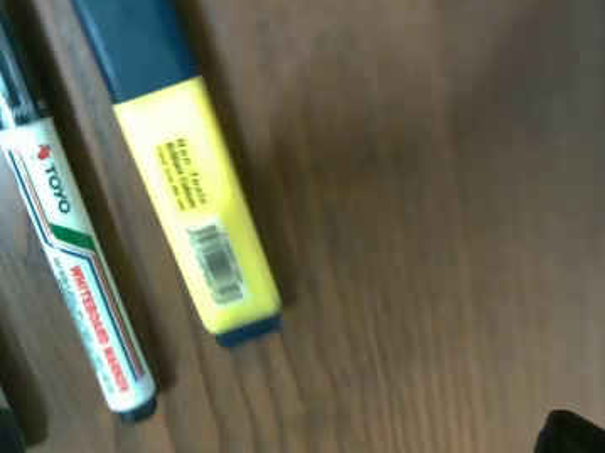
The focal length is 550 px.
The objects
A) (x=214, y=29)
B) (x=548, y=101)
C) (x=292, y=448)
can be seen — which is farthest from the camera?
(x=292, y=448)

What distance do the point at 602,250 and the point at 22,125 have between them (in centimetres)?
20.2

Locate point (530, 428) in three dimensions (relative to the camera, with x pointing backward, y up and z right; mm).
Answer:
(-230, -85, 95)

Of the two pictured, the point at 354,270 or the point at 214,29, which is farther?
the point at 354,270

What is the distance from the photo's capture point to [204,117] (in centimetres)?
15.0

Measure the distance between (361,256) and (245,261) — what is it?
0.149 feet

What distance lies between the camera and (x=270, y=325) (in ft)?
0.574

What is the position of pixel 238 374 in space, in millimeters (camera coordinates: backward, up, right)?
(-194, -53, -23)

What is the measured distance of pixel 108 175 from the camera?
16.5cm

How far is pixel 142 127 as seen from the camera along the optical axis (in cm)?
14.7

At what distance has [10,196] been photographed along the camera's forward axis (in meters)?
0.160

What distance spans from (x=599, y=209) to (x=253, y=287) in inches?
5.13

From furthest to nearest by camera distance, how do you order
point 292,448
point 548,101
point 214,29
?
point 292,448 > point 548,101 > point 214,29

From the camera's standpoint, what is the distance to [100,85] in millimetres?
157

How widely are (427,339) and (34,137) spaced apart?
14.9cm

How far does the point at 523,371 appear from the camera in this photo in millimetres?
220

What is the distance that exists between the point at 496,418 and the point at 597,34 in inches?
5.82

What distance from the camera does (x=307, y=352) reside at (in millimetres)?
197

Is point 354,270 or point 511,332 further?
point 511,332

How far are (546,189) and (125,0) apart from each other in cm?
15.0

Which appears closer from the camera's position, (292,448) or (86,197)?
(86,197)

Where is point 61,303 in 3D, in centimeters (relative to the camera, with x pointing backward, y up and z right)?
(-17.3, -2.5, -7.9)

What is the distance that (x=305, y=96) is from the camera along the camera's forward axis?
0.170 metres
